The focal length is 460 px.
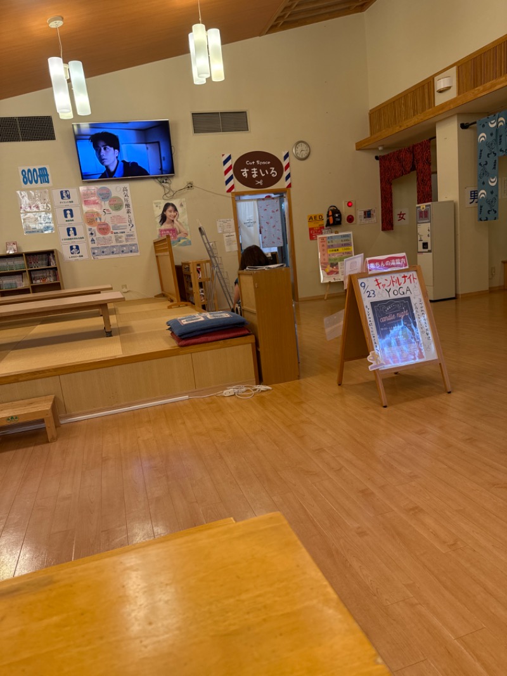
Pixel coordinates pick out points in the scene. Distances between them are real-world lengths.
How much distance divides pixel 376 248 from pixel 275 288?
5606 mm

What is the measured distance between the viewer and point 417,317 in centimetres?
313

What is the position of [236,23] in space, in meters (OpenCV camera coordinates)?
(-0.23, -4.32, 6.36)

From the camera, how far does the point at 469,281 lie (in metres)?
7.06

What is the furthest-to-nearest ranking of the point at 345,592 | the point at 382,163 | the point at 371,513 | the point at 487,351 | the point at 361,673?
1. the point at 382,163
2. the point at 487,351
3. the point at 371,513
4. the point at 345,592
5. the point at 361,673

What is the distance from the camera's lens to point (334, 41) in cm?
790

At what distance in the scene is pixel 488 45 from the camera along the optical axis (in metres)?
5.53

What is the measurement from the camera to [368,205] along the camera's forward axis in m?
8.50

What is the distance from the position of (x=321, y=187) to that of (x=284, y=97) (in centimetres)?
159

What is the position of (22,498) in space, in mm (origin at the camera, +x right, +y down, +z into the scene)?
(-1148, 795, 2301)

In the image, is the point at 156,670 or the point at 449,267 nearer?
the point at 156,670

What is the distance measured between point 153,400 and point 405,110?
20.6ft

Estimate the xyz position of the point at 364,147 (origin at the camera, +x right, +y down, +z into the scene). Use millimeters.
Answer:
(1965, -3365, 8180)

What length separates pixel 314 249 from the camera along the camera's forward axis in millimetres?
8336

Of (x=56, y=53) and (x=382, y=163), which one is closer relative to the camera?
(x=56, y=53)

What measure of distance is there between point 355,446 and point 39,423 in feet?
7.25

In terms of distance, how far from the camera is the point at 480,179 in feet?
21.3

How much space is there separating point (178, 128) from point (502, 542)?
292 inches

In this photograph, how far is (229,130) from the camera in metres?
7.65

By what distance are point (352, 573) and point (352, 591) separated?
0.08 metres

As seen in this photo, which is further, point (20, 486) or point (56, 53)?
point (56, 53)

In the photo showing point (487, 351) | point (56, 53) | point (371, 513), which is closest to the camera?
point (371, 513)

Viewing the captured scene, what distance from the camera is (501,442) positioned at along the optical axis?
7.79ft
